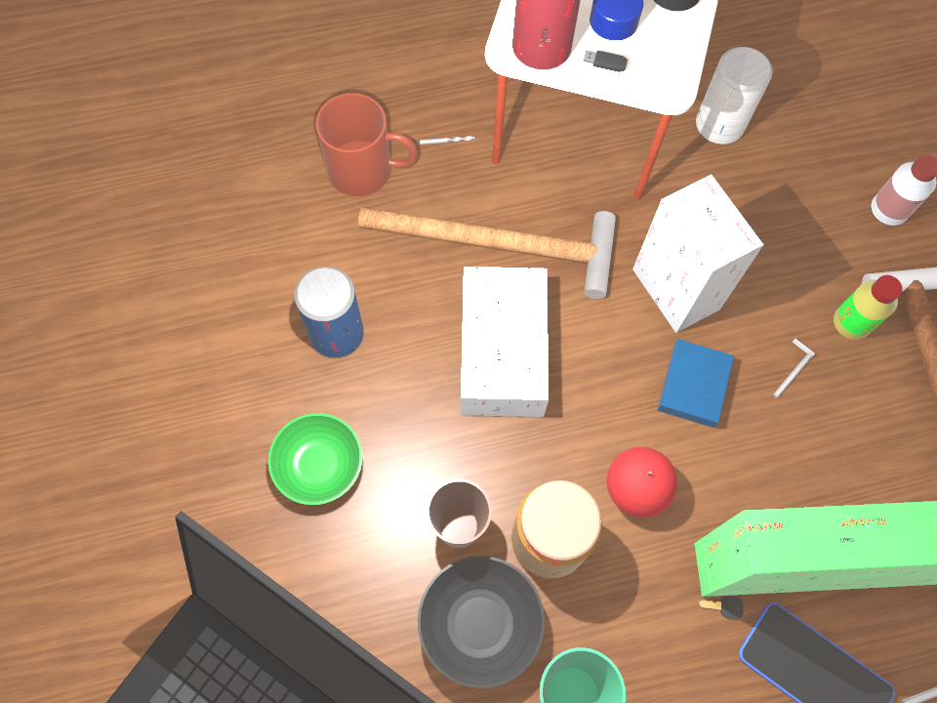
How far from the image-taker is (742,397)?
110.7 centimetres

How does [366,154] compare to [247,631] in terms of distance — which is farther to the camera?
[366,154]

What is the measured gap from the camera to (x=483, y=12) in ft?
4.285

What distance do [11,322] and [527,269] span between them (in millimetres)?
631

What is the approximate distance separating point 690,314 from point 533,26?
1.234 ft

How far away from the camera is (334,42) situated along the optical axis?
4.210 ft

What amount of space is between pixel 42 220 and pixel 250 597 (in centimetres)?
60.5

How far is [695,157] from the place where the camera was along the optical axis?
1.226m

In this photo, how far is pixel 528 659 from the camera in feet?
3.149

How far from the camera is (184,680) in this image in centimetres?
97.2

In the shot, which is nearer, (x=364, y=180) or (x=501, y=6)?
(x=501, y=6)

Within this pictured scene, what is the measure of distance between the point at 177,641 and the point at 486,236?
1.922 ft

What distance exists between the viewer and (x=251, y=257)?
1.163 m

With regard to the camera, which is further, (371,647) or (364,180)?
(364,180)

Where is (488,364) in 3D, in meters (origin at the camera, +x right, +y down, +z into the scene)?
(0.023, 0.015, 1.046)

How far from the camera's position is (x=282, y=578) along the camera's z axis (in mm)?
1023

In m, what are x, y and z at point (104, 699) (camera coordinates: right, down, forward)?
(-0.384, 0.367, 0.975)
